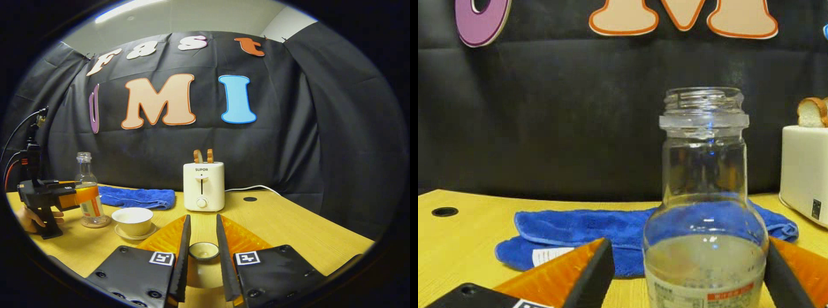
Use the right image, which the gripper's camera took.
If I'm looking through this camera, how far away is the spot at pixel x=658, y=264, in mm? Answer in JSON. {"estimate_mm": 118}
distance camera the spot at pixel x=601, y=288
(in mm) Answer in JSON. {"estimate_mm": 130}
Please tell me the depth of the spot at pixel x=621, y=22 as seen from the camera. (in mm) Answer in JSON. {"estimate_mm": 443}
The spot at pixel x=779, y=298 vs the spot at pixel x=605, y=243: is the first one nearer the camera? Answer in JSON. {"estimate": true}
In this picture, how far from the camera is the spot at pixel x=613, y=40, in mm? Answer in JSON. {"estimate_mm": 458}
